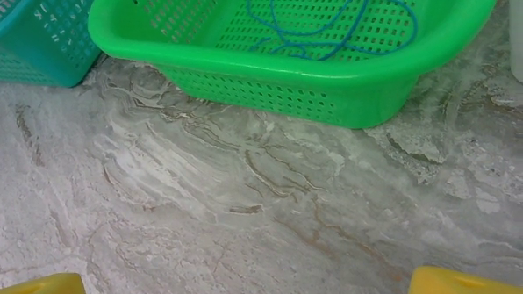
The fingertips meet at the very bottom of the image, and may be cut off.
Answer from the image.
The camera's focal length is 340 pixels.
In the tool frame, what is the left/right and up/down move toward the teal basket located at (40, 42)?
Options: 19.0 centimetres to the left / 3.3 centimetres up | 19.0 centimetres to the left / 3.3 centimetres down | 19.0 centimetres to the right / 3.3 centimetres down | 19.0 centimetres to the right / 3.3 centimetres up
19.0 centimetres to the left / 3.3 centimetres up
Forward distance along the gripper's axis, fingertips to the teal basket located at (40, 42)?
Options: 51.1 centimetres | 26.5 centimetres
26.5 centimetres
